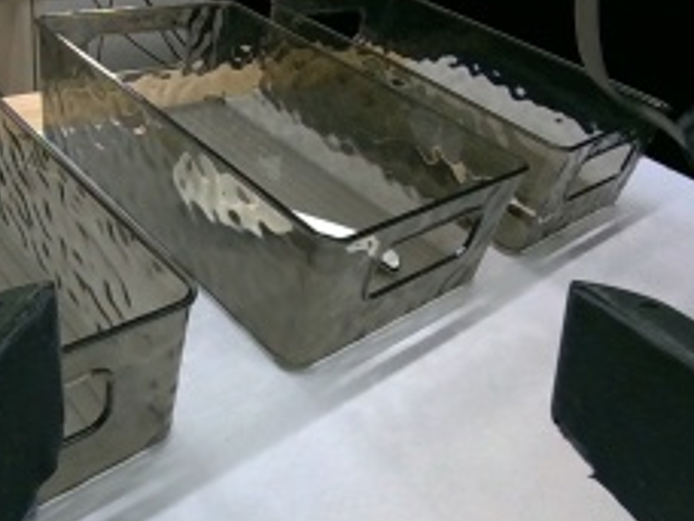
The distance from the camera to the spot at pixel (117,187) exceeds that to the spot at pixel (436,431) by 6.6 centimeters.
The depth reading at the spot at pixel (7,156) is 30.1 centimeters.
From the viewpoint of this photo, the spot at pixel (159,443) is 25.5 centimeters away.
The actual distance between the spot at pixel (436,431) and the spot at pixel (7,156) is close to 23.8 centimeters.
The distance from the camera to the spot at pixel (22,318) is 7.9 centimeters.
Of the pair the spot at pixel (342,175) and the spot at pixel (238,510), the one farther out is the spot at pixel (342,175).
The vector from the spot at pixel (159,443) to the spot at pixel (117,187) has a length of 16.9 centimeters.
